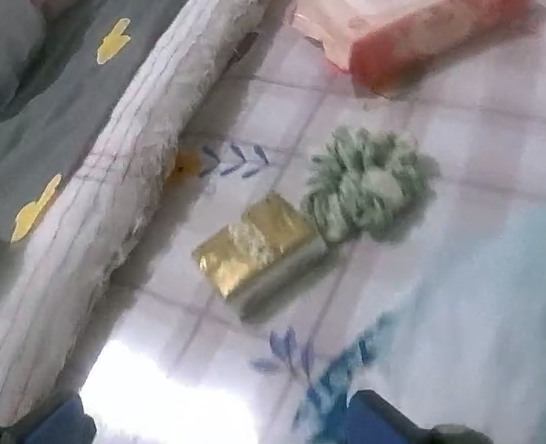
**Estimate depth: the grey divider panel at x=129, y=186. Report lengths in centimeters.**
no grey divider panel in this image

**Where in the image do you see a fluffy ball, and how far from the camera (in centimeters)?**
x=369, y=182, 37.5 cm

**Depth to the surface at x=358, y=51, please. Report lengths in centimeters.**
43.9

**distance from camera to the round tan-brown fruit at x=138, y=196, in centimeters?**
no round tan-brown fruit visible

**distance from camera to the red pack at x=413, y=4, in centimeters?**
43.5

**Does the gold pack at x=261, y=252 lie beyond 16 cm of the camera? (Y/N)**
Y

